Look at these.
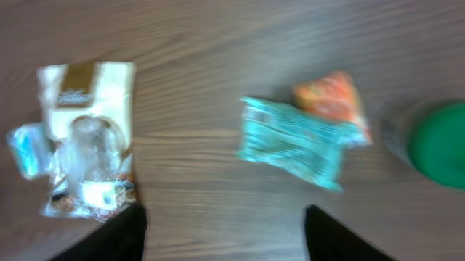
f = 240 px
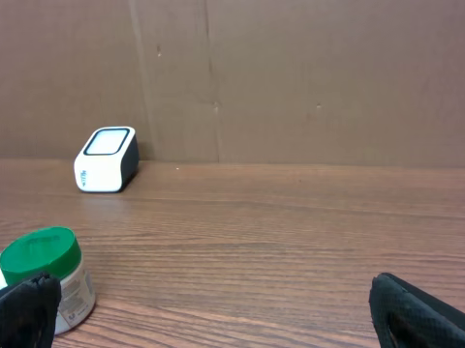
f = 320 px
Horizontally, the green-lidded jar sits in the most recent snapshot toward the left.
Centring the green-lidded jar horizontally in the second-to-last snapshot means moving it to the left.
